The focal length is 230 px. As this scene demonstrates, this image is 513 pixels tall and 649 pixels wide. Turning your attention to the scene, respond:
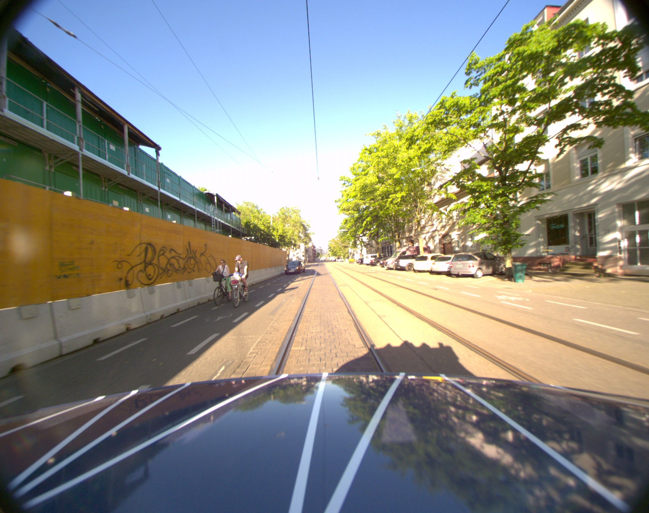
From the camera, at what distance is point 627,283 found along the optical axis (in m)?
9.79

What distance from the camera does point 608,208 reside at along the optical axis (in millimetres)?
11253

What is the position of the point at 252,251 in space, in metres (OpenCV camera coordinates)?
(-5.17, -0.57, 16.15)

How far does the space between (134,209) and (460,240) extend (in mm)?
27256

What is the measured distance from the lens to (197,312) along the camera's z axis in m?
8.14

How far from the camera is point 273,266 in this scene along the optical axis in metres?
22.9

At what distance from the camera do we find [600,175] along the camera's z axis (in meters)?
11.5

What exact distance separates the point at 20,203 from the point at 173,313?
4.47 m

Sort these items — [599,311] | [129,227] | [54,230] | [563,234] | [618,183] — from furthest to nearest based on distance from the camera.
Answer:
[563,234] → [618,183] → [599,311] → [129,227] → [54,230]

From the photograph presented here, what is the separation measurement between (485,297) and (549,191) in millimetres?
11224

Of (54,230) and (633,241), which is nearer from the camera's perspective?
(54,230)

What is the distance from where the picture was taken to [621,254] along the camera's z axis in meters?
11.0

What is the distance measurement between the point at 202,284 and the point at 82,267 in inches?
189

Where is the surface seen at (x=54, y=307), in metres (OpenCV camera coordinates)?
(-4.99, 0.90, 4.19)

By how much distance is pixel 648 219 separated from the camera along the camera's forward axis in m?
11.1

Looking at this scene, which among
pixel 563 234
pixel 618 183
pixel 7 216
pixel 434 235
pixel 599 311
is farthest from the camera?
pixel 434 235

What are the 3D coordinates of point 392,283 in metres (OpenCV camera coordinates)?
(4.05, 1.48, 13.90)

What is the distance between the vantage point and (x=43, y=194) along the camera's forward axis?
850 cm

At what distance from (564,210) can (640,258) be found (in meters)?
3.83

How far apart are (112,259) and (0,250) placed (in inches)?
73.4

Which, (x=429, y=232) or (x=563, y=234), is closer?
(x=563, y=234)

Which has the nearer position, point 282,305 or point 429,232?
point 282,305

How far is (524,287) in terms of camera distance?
10.5m
